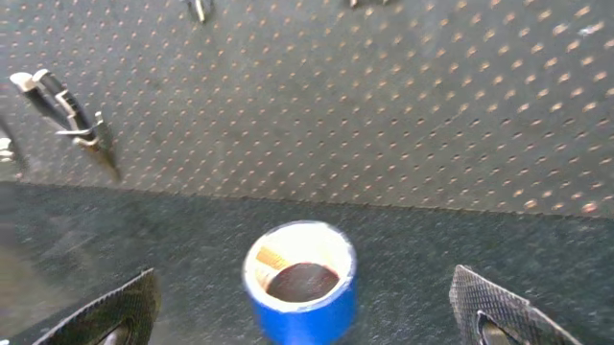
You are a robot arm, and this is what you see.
the roll at [299, 282] vertical displacement from gripper boresight, wrist camera: down: 15.3 cm
the roll at [299, 282] depth along approach from the fingertips: 13.8 cm
